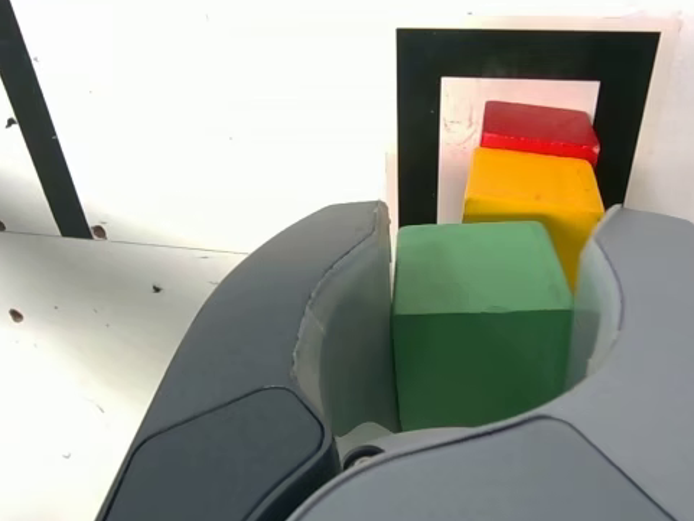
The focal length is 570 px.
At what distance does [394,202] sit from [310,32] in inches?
3.20

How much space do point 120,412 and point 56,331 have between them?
0.232ft

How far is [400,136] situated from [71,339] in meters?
0.25

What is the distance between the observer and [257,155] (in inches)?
10.38

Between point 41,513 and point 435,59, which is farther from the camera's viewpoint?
point 41,513

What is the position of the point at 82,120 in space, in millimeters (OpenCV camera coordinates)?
(-126, -67, 277)

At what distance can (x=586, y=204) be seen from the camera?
0.16m

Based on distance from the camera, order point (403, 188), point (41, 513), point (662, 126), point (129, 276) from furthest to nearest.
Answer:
1. point (41, 513)
2. point (129, 276)
3. point (403, 188)
4. point (662, 126)

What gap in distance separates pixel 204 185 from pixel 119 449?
241 mm

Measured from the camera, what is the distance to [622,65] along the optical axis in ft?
0.67

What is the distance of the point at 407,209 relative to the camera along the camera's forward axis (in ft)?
0.85

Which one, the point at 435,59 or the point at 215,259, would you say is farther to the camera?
the point at 215,259

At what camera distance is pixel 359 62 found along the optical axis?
23.0 centimetres

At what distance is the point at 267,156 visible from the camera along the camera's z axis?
0.26m

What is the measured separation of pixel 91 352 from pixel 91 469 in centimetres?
12.8

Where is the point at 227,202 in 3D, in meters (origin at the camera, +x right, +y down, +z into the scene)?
(-0.058, -0.028, 0.282)

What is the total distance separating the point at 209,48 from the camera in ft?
0.80

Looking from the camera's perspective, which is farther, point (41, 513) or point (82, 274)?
point (41, 513)

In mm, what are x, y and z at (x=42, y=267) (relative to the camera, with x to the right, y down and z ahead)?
(-176, 4, 338)

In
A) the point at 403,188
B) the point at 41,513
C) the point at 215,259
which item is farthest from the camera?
the point at 41,513

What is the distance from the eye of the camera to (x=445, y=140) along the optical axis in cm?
23.8

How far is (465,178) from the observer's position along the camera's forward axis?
0.801ft

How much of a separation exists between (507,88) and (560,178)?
6.3 cm
